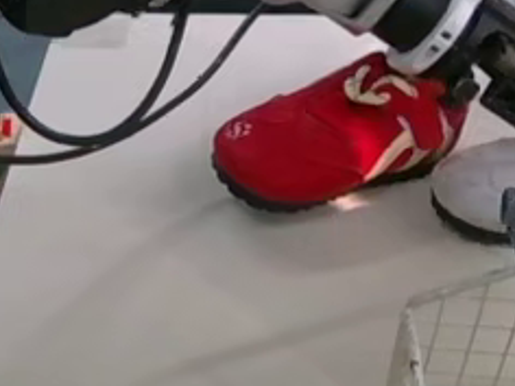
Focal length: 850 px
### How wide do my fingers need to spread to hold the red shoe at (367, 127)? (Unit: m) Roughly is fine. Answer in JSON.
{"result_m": 0.07}

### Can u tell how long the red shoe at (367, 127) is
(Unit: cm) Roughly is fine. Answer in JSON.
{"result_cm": 13}

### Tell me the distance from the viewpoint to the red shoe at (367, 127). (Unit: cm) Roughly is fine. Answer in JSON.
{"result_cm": 48}

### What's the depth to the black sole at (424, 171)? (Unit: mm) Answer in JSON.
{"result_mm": 509}

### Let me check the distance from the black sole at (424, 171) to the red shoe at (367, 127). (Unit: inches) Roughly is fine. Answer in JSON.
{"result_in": 2}

